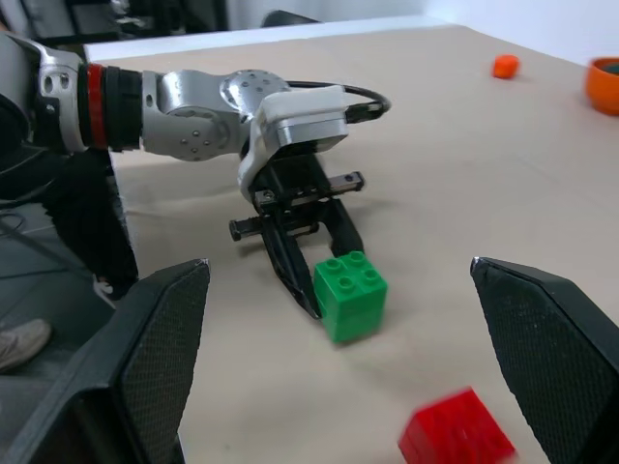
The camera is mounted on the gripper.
Operator: Suppose the red cube at (455, 430) gets carried past the green cube at (349, 287) to its far side. Would it go left or right across the image?
Robot: left
Operator: Seen from the camera, does reaching the red cube at (455, 430) from its right put the hand between the green cube at (349, 287) and the red cube at (455, 430)?
Robot: no
